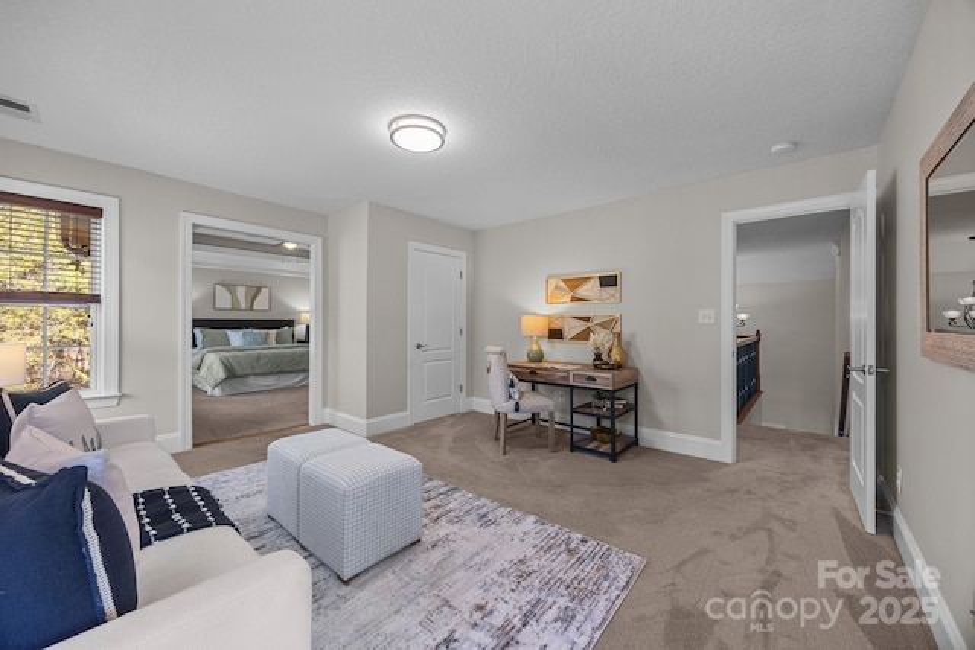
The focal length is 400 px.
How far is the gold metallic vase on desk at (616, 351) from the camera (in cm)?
376.8
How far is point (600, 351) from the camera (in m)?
3.811
